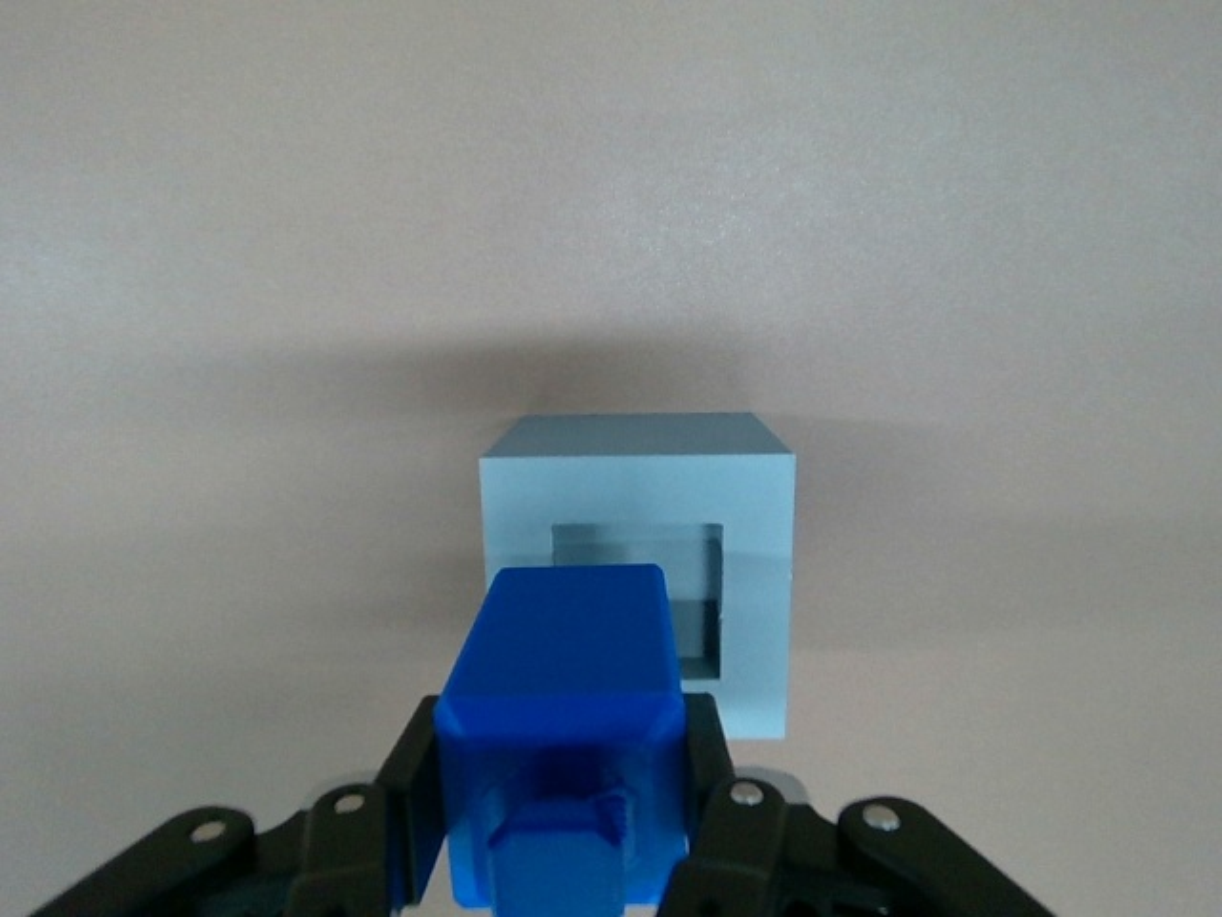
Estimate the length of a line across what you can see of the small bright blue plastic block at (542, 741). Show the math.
True size ≈ 4.3 cm
Edges: (440, 741), (682, 741)
Apparent size = 682 - 440 = 242 px
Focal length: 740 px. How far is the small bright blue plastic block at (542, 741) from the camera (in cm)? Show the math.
Depth = focal length · true size / apparent size = 740 · 4.3 / 242 = 13.1 cm
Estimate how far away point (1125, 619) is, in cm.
29.9
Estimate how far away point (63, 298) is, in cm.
28.0
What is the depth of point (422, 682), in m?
0.31
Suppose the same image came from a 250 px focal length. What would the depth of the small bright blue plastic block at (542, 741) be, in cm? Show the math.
Depth = focal length · true size / apparent size = 250 · 4.3 / 242 = 4.4 cm
